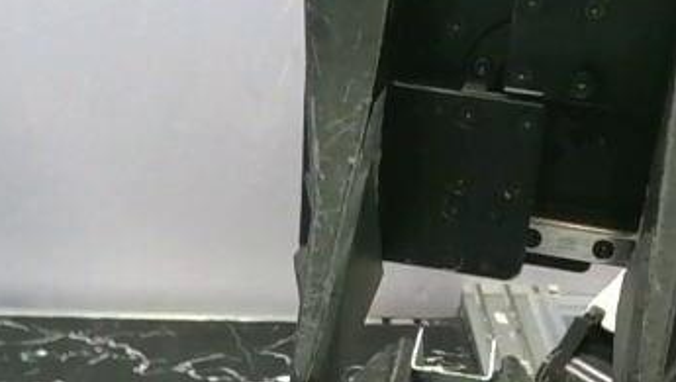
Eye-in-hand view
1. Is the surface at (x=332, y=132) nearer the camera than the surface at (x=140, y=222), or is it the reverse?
The surface at (x=332, y=132).
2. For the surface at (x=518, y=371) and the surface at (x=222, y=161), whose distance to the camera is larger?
The surface at (x=222, y=161).
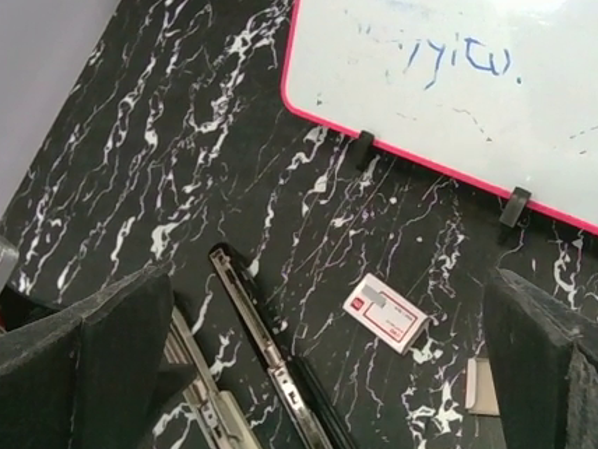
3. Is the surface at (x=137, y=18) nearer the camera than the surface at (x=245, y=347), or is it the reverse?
The surface at (x=245, y=347).
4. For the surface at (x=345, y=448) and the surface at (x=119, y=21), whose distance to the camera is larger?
The surface at (x=119, y=21).
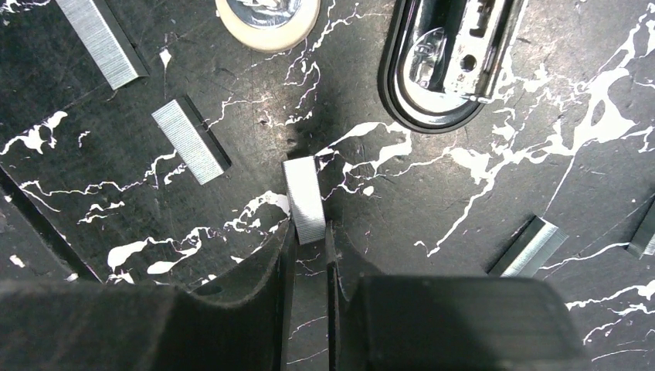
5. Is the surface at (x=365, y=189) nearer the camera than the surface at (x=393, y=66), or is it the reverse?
The surface at (x=393, y=66).
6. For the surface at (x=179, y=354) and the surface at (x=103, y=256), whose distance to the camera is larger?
The surface at (x=103, y=256).
